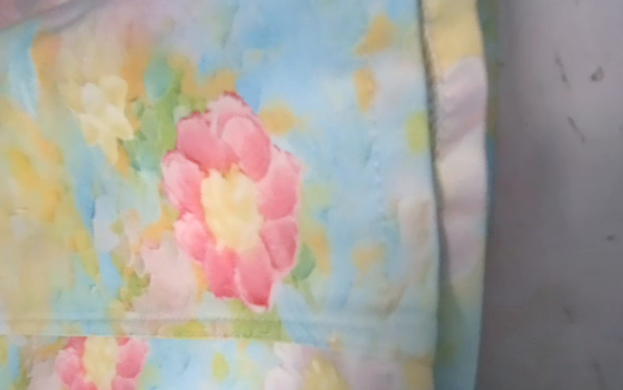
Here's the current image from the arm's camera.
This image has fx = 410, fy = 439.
Seen from the camera, of point 518,239 and point 152,140 the further one is point 152,140.
Of point 127,64 and point 523,335, the one in front from the camera's view is point 523,335.
Seen from the camera, point 348,67 lies at a depth of 89 millimeters.
Along the camera's viewing axis, point 474,15 is 82 millimeters out.
Measured from the camera, point 16,3 is 241 millimeters away.
The distance of point 348,67 from point 16,3 is about 220 millimeters.
A string stretched from point 474,15 to point 518,239 would measure 44 millimeters.
